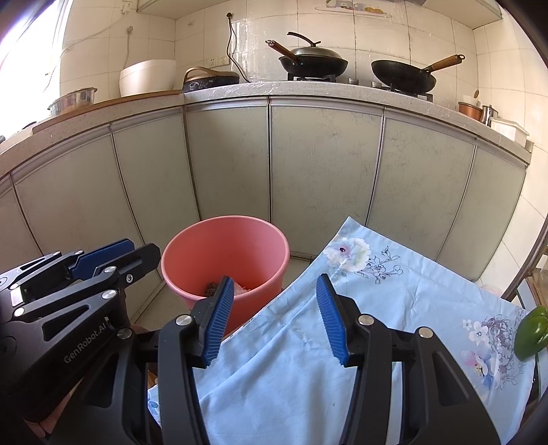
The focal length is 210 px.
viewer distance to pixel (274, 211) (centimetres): 88.5
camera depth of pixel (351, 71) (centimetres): 89.7
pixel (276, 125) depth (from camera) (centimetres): 68.7
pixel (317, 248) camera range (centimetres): 92.3
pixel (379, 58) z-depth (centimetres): 79.2
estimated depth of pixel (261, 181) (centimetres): 82.8
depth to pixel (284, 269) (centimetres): 31.2
